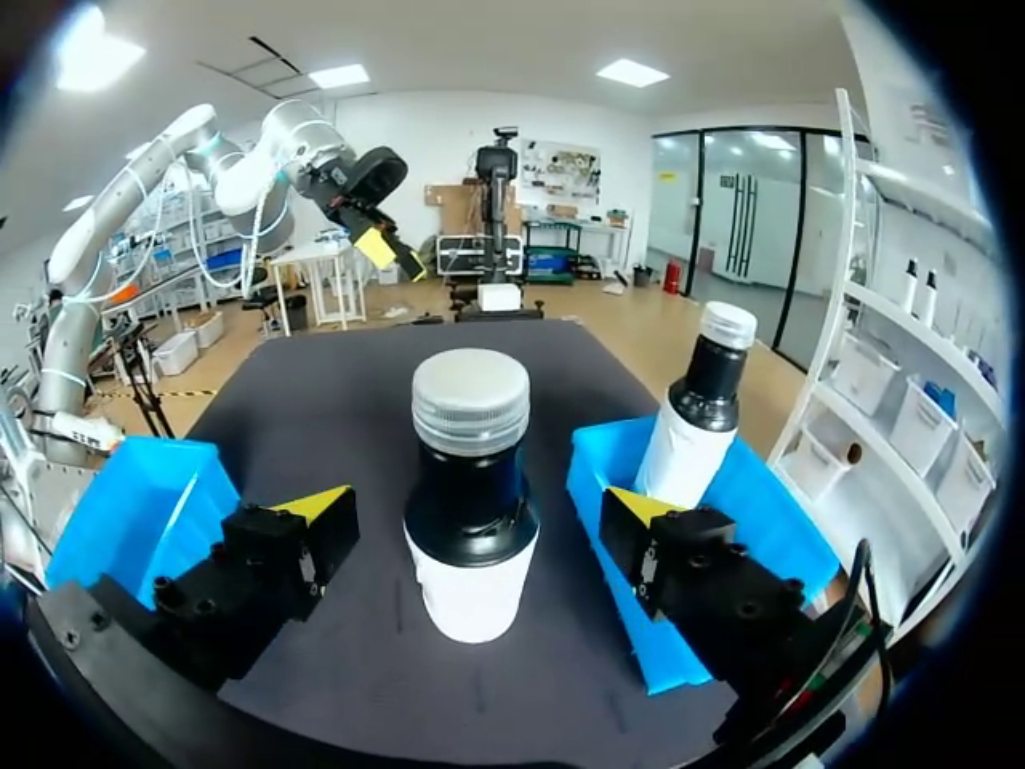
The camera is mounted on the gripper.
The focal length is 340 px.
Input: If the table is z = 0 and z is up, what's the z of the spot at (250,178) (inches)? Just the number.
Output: 12.5
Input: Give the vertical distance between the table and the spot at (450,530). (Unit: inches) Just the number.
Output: 5.5
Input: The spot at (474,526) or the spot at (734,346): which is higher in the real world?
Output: spot at (734,346)
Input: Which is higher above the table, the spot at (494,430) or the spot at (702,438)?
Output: spot at (494,430)
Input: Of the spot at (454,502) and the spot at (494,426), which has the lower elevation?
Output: spot at (454,502)
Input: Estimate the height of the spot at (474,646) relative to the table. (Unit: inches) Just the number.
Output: 0.0
